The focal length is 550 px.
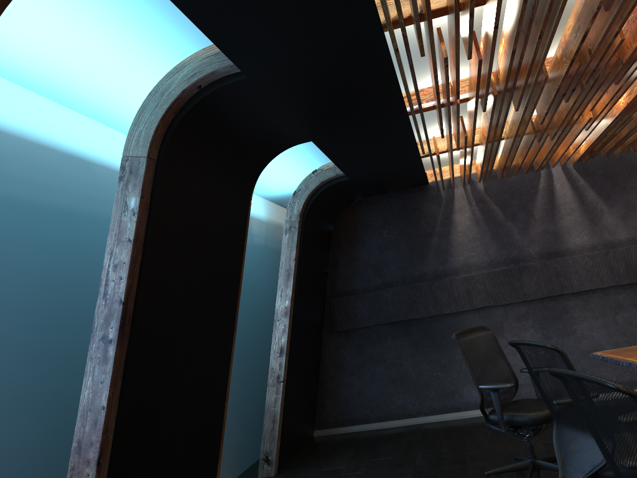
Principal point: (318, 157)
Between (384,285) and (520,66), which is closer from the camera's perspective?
(520,66)

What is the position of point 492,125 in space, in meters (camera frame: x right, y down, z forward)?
(1.62, -0.29, 5.06)

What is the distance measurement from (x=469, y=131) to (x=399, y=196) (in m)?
2.68

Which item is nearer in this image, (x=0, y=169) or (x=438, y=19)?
(x=0, y=169)

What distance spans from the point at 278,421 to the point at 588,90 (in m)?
4.57

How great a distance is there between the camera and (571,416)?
311cm

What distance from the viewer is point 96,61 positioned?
3.93 m

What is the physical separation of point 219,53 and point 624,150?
592 centimetres

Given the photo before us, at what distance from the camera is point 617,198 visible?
714 centimetres

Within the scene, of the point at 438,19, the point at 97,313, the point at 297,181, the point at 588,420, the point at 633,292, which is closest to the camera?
the point at 588,420

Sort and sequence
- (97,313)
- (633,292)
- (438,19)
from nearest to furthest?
(97,313) → (438,19) → (633,292)

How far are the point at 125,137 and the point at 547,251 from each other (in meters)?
5.45

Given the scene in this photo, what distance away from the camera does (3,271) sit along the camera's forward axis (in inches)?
140

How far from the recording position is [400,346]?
7.39 m

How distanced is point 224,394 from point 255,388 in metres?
2.82

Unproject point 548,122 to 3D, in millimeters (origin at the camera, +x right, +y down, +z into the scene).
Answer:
(2140, -323, 5065)

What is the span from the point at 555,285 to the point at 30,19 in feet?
21.6

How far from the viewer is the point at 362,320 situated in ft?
24.8

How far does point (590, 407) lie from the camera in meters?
2.03

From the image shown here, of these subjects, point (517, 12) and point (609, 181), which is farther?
point (609, 181)

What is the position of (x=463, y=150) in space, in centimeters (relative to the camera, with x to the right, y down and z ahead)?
(152, -6, 572)

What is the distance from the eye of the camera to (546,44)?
336cm

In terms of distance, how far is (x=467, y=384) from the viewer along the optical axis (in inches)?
279
